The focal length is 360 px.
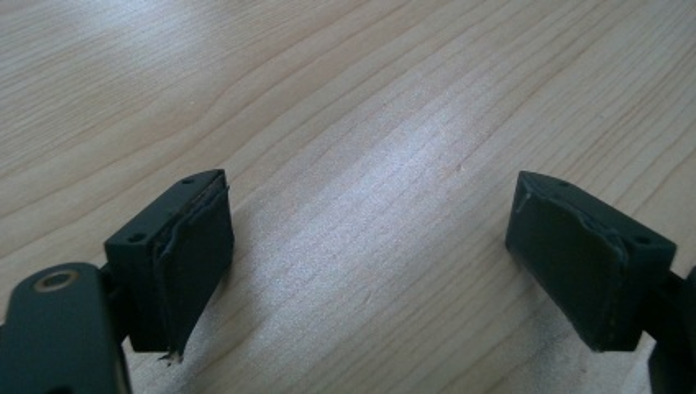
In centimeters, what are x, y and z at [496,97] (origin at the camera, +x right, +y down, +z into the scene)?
(5.4, -3.6, 12.9)

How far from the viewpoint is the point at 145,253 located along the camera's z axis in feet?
0.202

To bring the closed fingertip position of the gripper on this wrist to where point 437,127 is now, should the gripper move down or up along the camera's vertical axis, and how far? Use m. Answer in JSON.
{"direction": "up", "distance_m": 0.026}

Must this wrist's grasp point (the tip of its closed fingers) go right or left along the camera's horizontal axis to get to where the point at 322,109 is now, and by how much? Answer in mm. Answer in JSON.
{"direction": "left", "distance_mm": 19}

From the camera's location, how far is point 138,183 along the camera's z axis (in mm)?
111

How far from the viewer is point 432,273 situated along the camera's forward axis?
10.1 centimetres

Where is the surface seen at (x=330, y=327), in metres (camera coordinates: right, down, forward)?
(-0.005, 0.035, 0.095)

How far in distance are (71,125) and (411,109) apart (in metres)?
0.116

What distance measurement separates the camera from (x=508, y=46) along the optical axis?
0.139 meters

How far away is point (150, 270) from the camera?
6.3 cm

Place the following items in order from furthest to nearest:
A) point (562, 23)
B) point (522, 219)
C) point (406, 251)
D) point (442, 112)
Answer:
point (562, 23)
point (442, 112)
point (406, 251)
point (522, 219)

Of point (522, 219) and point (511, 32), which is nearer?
point (522, 219)

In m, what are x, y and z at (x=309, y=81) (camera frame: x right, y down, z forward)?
(-0.014, -0.042, 0.129)

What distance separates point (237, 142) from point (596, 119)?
0.412 feet

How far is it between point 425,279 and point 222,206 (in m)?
0.058

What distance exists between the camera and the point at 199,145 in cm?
11.7

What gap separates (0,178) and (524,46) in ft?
0.616

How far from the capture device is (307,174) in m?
0.113

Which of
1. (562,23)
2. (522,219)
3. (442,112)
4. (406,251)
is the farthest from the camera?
(562,23)

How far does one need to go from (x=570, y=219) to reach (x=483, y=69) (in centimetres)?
8.6

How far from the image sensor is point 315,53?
13.5 cm

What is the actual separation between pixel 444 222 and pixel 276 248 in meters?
0.050

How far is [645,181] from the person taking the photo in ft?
0.379

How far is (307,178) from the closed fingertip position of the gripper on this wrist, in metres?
0.024

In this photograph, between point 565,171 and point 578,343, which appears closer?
point 578,343

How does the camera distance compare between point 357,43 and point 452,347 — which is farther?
point 357,43

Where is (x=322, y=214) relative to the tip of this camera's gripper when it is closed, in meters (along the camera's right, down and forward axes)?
(-0.018, 0.003, -0.004)
